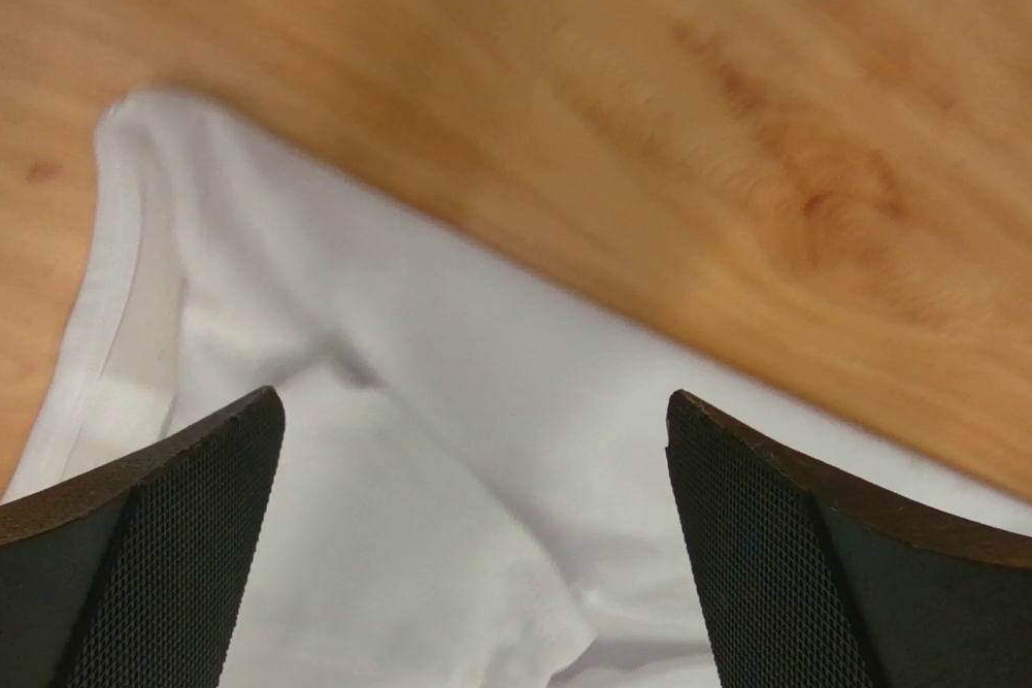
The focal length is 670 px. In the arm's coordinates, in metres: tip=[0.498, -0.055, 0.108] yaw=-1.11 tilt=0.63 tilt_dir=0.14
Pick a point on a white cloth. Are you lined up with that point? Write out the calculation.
White cloth: at (469, 550)
Spot straight below the gripper: (415, 304)
Offset right in the picture ≈ 0.022 m
Offset up in the picture ≈ -0.107 m
Picture right, in the arm's axes = (cos(yaw), sin(yaw)) = (cos(-1.11), sin(-1.11)) = (0.445, -0.896)
Picture up, in the arm's axes = (-sin(yaw), cos(yaw)) = (0.896, 0.445)
Move = offset right × picture right + offset up × picture up = 0.022 × (0.445, -0.896) + (-0.107) × (0.896, 0.445) = (-0.086, -0.067) m
New position = tip + move = (0.498, -0.055) + (-0.086, -0.067) = (0.412, -0.122) m
Distance to move = √((-0.086)² + (-0.067)²) = 0.109 m
Lined up (within 0.02 m)? 0.109 ≥ 0.02, so no
